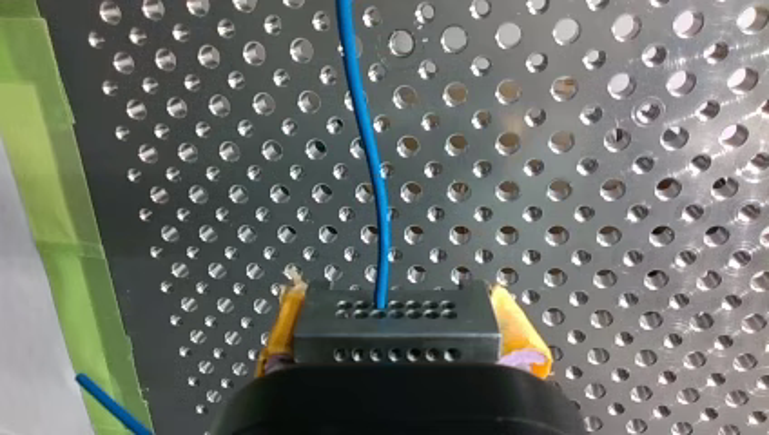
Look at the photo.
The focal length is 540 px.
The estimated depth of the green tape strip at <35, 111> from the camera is twenty-five centimetres.
